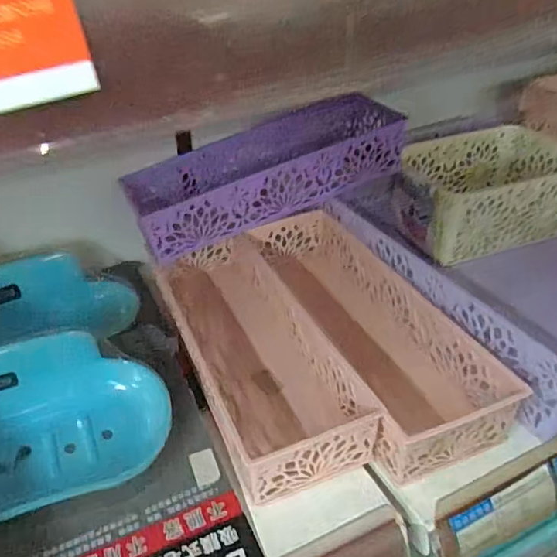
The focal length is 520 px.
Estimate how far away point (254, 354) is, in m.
0.383
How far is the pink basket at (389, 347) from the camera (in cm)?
41.2
